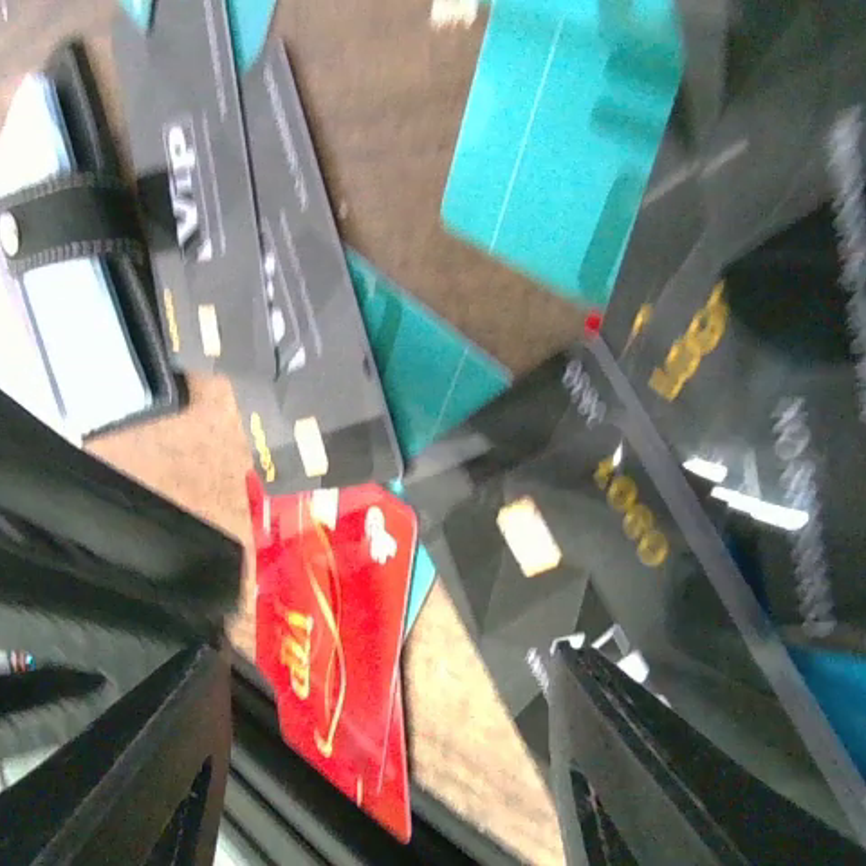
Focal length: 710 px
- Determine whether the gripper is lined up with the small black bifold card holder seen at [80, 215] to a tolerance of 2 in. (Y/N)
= N.
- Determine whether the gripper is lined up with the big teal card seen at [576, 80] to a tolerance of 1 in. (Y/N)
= N.
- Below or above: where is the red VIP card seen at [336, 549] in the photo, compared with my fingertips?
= Above.
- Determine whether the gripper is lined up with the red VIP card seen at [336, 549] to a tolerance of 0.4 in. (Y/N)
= N.
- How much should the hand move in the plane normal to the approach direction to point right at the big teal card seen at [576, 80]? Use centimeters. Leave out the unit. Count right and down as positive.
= 2.3, -7.4
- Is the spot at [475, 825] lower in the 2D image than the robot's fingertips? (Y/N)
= Y.
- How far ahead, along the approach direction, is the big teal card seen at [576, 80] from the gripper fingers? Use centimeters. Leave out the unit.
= 2.7
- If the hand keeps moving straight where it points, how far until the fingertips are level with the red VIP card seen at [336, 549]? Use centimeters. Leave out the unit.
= 6.2
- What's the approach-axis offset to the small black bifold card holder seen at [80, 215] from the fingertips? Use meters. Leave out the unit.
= 0.109
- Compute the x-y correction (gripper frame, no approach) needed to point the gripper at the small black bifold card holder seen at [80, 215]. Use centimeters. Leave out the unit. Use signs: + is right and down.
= -7.8, -4.7
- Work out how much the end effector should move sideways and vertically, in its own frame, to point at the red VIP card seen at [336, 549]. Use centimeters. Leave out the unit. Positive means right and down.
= -1.2, 2.0
